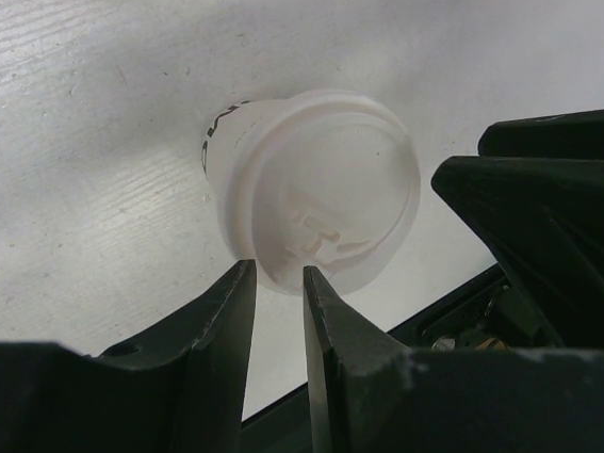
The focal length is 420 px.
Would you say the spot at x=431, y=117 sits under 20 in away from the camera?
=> Yep.
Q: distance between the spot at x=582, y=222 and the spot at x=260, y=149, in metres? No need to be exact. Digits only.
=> 0.10
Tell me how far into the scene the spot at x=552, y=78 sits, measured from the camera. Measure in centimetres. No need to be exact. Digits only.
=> 36
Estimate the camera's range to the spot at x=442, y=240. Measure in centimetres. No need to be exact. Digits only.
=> 37
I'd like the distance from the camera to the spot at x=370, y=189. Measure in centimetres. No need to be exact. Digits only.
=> 17
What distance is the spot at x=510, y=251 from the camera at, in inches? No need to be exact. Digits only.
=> 5
